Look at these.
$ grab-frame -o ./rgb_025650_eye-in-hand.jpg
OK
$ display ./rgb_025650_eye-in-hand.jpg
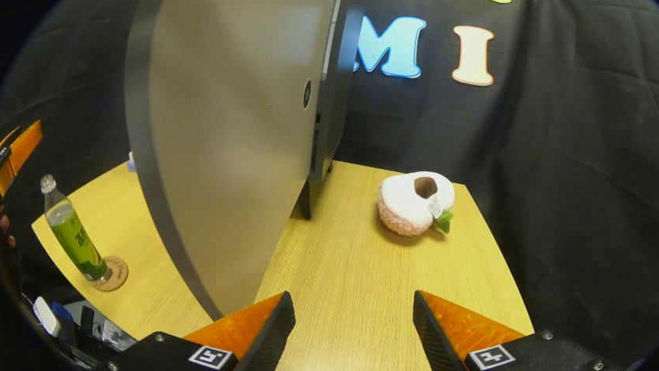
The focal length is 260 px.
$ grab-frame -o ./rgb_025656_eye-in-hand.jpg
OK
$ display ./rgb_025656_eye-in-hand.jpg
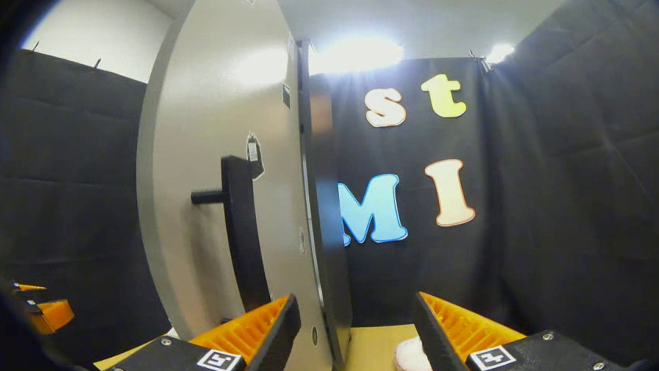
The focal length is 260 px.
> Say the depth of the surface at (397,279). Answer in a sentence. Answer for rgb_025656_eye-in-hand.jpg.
From the lens, the surface at (397,279) is about 84.1 cm away.
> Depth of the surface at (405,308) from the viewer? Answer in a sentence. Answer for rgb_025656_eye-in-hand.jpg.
The depth of the surface at (405,308) is 80.2 cm.
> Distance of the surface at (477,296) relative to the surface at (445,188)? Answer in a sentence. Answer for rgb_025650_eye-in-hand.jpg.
distance from the surface at (445,188) to the surface at (477,296) is roughly 26.7 cm
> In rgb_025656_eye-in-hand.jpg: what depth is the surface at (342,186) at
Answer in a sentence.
The camera depth at the surface at (342,186) is 99.5 cm.
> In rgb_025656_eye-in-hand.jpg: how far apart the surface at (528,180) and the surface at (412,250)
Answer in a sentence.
A straight line from the surface at (528,180) to the surface at (412,250) would be 53.7 cm long.
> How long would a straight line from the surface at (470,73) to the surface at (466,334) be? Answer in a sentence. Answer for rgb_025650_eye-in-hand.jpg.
Measured point to point, the surface at (470,73) and the surface at (466,334) are 93.0 cm apart.
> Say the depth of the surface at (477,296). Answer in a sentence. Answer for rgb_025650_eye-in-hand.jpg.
The surface at (477,296) has a depth from the camera of 34.3 cm.
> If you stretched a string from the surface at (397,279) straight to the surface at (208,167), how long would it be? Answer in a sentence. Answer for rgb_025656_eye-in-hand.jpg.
The estimated distance from the surface at (208,167) to the surface at (397,279) is 85.2 cm.
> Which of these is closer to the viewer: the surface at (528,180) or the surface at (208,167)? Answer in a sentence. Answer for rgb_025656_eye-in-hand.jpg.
The nearer to the camera, of the surface at (528,180) and the surface at (208,167), is the surface at (208,167).
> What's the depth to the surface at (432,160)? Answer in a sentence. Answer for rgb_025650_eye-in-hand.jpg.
The surface at (432,160) sits 83.8 cm from the camera.
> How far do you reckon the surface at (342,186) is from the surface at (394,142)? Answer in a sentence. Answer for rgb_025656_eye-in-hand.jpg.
The Euclidean distance from the surface at (342,186) to the surface at (394,142) measures 30.9 cm.
